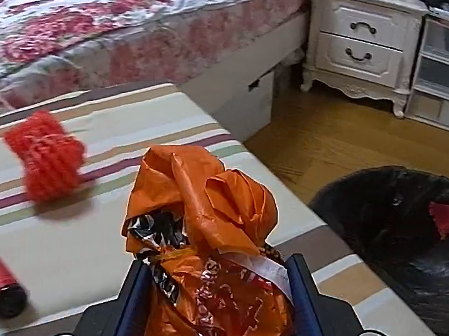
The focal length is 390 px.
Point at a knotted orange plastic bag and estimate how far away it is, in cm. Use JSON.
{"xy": [205, 262], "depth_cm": 10.6}
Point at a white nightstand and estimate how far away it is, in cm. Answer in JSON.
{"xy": [365, 39], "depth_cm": 160.0}
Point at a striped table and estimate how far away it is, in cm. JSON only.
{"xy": [98, 243], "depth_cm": 23.8}
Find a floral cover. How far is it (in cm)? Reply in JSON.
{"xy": [98, 17], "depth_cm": 73.3}
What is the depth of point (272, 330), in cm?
9.8
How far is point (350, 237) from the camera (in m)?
0.397
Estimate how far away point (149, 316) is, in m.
0.102
